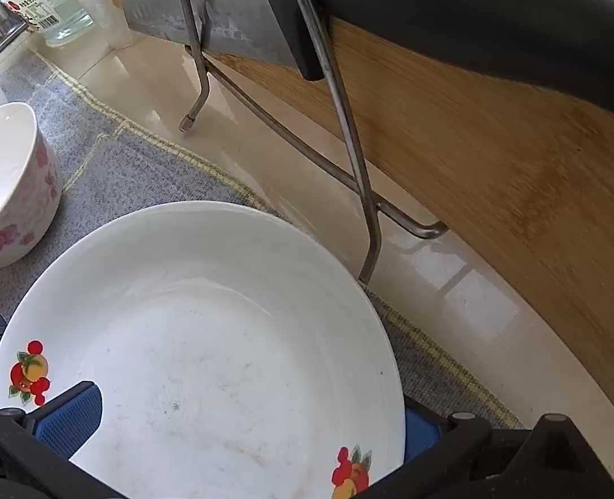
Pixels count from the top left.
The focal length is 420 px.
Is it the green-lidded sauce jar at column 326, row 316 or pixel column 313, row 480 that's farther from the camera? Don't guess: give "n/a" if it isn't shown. n/a
Range to the plate at column 208, row 344? In cm, please. Just the number. Don't guess: give "n/a" if it isn't shown. 17.2
